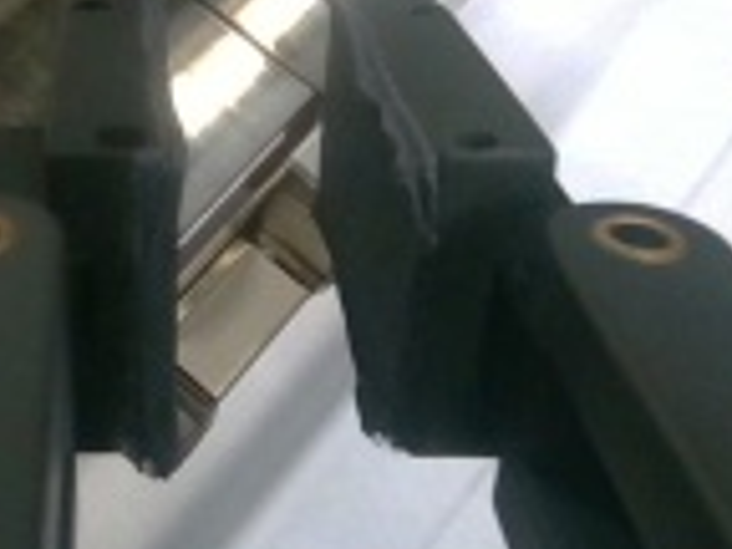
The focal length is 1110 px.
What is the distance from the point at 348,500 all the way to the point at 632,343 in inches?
5.12

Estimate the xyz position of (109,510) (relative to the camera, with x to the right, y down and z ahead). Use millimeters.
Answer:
(-43, 40, 185)

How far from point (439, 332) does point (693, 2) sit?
187 millimetres

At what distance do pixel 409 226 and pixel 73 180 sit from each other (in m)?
0.027

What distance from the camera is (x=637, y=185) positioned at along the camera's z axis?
0.766 feet

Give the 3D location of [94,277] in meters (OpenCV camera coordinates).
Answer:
(-0.021, 0.000, 0.084)

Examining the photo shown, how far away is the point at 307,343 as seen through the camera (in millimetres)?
204

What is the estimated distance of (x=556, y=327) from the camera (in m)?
0.079

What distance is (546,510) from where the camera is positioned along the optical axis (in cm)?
8.3

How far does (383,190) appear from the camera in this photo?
0.313ft

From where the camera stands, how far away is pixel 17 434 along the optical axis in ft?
0.197

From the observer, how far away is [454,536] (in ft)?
0.654

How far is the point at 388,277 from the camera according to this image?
0.094 meters

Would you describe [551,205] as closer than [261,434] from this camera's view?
Yes

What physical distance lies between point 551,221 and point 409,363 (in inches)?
0.65

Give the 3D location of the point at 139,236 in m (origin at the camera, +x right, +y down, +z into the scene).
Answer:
(-0.017, -0.003, 0.084)

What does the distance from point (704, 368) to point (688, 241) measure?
0.015 metres

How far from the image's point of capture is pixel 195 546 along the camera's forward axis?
187 mm
